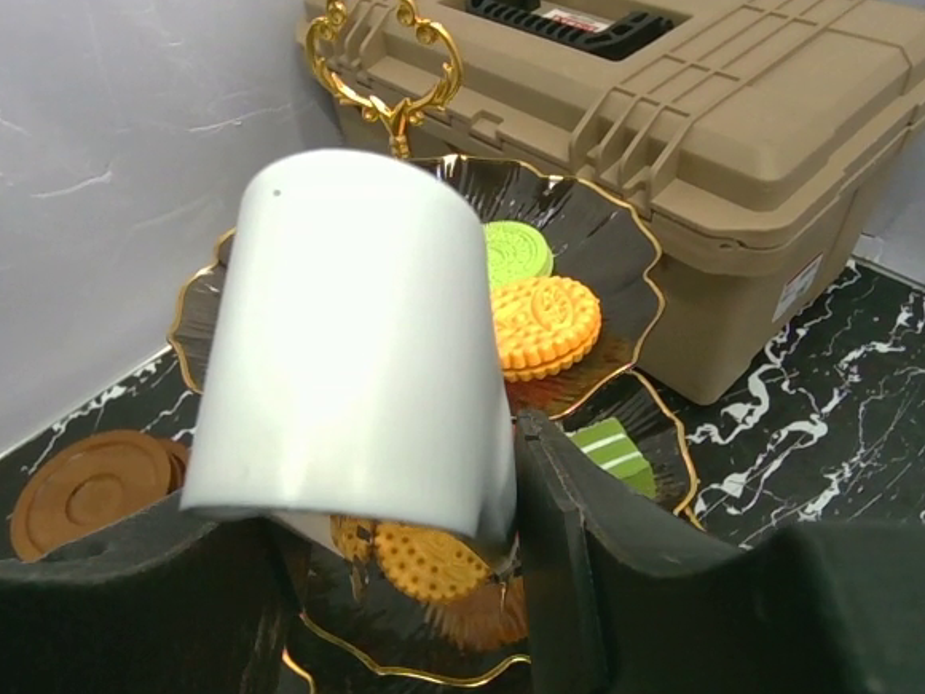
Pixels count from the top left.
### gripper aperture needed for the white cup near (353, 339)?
48 mm wide.

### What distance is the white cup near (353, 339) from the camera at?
Somewhere near 102 mm.

